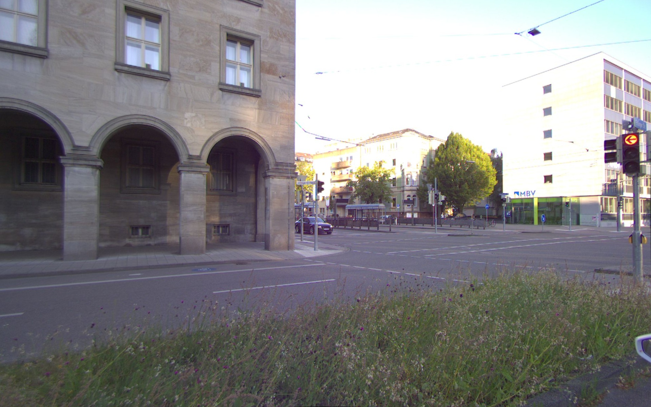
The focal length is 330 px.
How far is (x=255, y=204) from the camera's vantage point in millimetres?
17849

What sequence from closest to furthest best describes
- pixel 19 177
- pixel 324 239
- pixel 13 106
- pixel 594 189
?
pixel 13 106, pixel 19 177, pixel 324 239, pixel 594 189

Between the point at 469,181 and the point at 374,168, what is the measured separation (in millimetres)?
16744

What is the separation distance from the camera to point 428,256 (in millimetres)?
12729

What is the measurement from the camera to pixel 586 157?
46372 millimetres

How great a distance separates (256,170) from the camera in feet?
58.6

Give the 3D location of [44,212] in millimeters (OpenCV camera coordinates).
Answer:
(-11499, 258, 13566)

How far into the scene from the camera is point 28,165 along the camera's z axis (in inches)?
529

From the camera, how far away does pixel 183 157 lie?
1295 cm

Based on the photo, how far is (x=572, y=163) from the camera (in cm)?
4771

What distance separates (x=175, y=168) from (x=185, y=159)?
0.72 meters

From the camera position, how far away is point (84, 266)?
9987mm

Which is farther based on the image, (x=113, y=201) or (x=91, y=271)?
(x=113, y=201)

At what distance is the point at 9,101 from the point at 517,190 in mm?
60292

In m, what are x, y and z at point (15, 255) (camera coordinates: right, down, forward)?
(-10.77, 1.64, 11.52)

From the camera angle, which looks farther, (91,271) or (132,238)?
(132,238)

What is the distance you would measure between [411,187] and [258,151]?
51.2 metres

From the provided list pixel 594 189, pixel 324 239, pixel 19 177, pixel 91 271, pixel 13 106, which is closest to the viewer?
pixel 91 271

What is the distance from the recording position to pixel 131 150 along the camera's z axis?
15.4 m

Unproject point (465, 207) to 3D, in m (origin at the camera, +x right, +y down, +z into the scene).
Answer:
(30.51, 0.39, 74.14)

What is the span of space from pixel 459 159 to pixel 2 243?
56.1 m

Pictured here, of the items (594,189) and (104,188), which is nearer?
(104,188)

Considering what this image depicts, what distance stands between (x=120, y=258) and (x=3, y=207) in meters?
5.89
